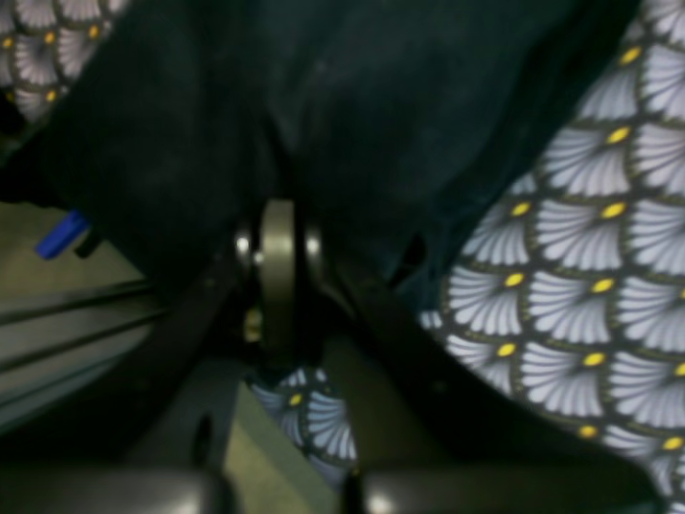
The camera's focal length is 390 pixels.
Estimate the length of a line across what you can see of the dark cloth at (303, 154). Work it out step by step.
Actual span: about 21.9 cm
Opposite edges: (18, 154), (536, 154)
Apparent span = 536 - 18 = 518 px
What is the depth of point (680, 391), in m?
0.131
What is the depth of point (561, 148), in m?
0.138
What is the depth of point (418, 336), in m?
0.069
